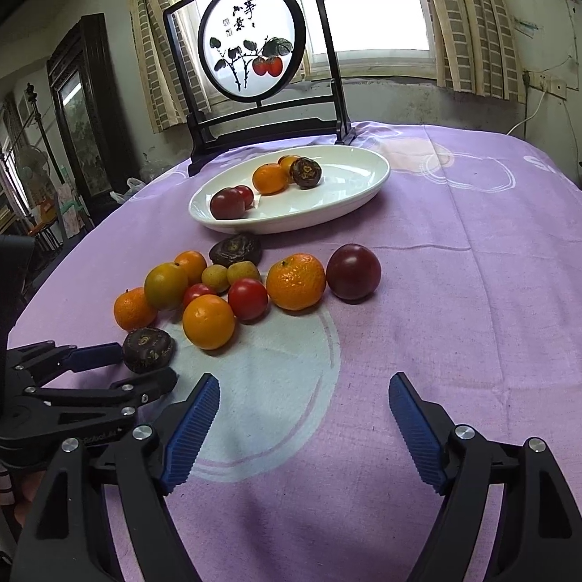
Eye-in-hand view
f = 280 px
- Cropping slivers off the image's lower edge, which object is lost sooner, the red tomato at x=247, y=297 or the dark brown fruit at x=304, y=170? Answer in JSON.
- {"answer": "the red tomato"}
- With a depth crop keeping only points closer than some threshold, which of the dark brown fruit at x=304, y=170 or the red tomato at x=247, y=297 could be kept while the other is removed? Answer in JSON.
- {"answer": "the red tomato"}
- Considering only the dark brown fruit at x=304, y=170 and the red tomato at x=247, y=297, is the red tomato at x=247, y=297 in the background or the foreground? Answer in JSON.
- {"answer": "the foreground"}
